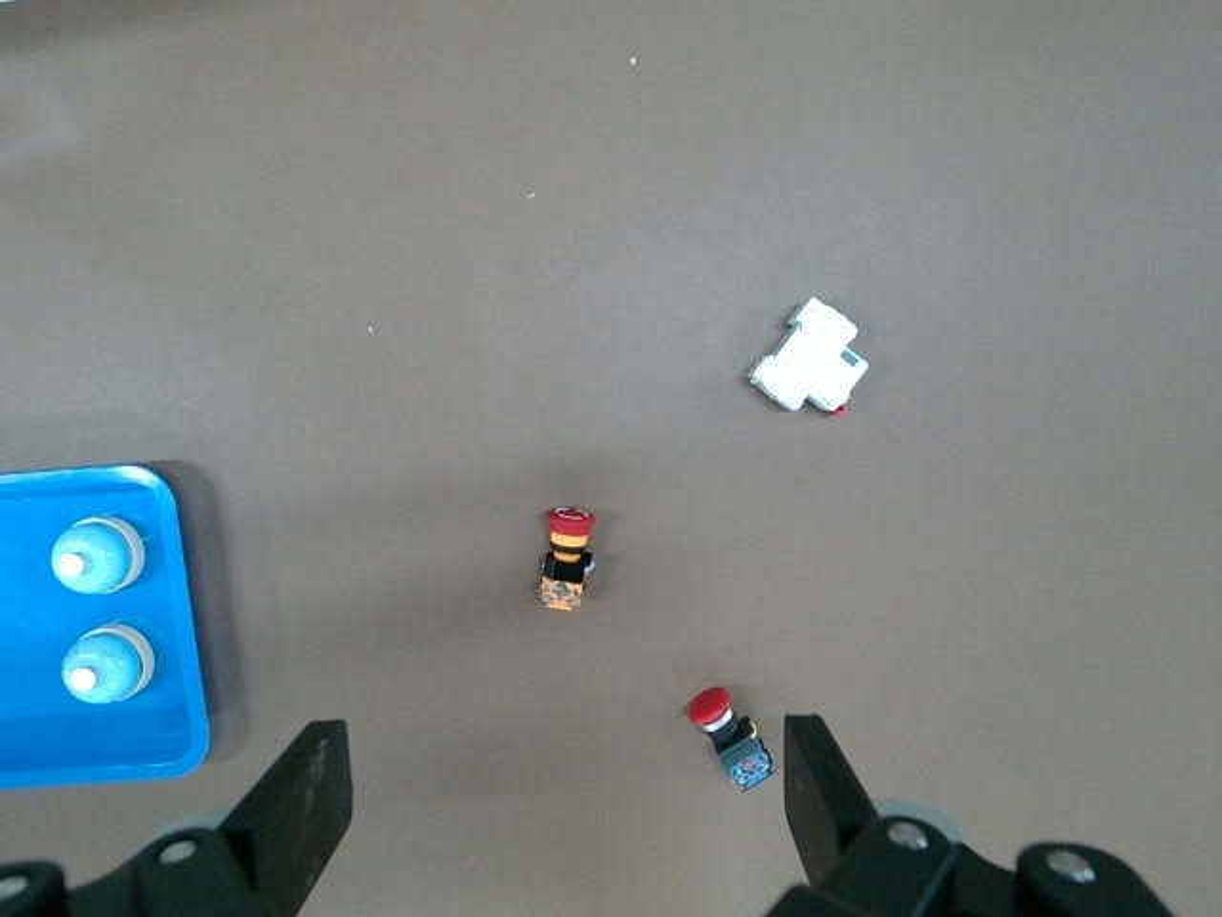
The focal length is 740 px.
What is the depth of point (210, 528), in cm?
61.6
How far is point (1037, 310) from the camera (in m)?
0.573
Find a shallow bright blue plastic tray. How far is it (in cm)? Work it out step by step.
Pixel: (58, 740)
Edge pixels: (86, 468), (106, 781)
Span in the image = sqrt((106 - 86)^2 + (781 - 468)^2) = 314 px
Real span ≈ 26.6 cm
Distance = focal length * real span / span in the image = 740 * 26.6 / 314 = 62.7 cm
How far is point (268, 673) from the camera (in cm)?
62.9
